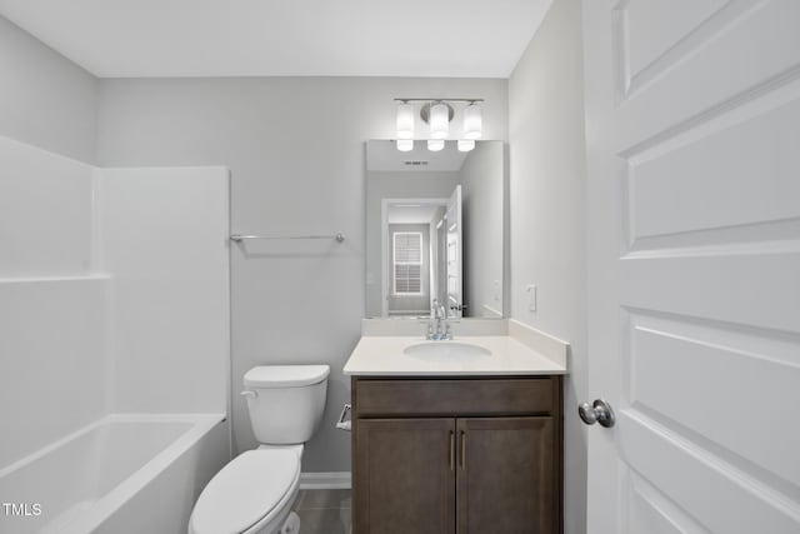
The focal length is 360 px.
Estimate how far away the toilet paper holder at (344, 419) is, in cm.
167.4
